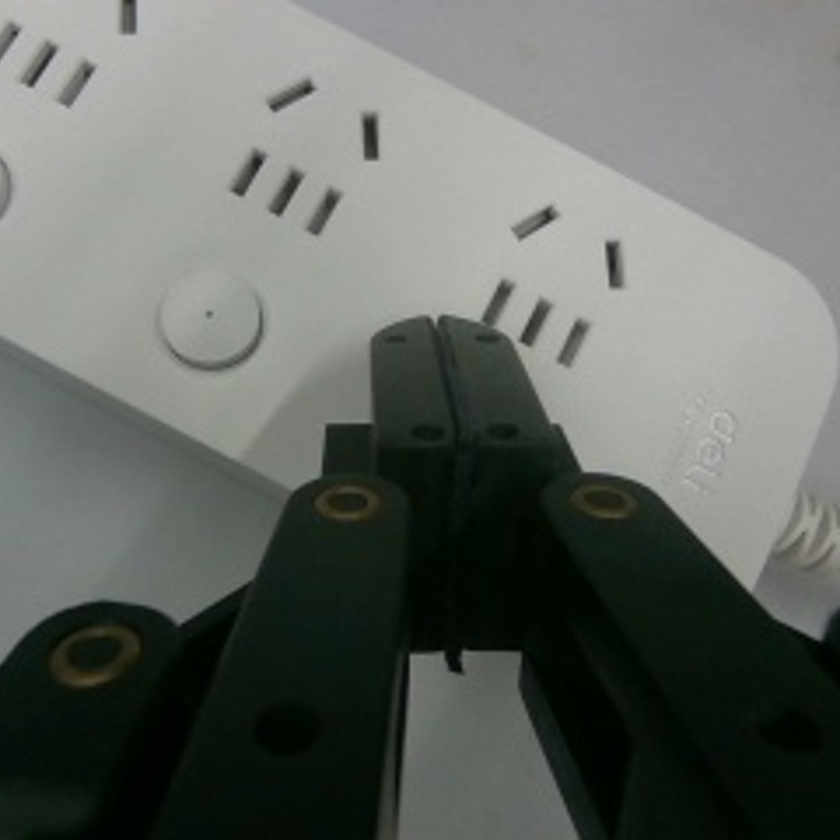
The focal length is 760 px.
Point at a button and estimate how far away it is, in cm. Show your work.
Position in the image: (211, 320)
Edge pixels: (159, 320), (260, 320)
Span in the image = 260 - 159 = 101 px
Physical span: about 1.4 cm
Depth = focal length * physical span / span in the image = 760 * 1.4 / 101 = 10.5 cm
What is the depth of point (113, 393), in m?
0.107
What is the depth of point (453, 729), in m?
0.132
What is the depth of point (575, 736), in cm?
7.2
